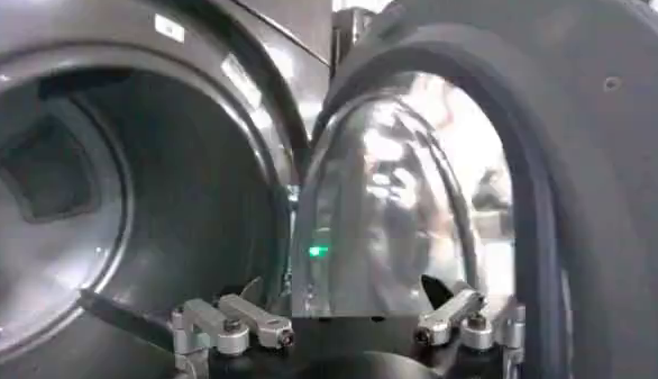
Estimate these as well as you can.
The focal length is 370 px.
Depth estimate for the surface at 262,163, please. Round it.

about 0.57 metres

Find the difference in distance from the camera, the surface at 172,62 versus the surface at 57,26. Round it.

about 0.11 metres

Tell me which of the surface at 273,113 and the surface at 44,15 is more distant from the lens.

the surface at 273,113

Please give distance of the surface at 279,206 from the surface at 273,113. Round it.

about 0.14 metres

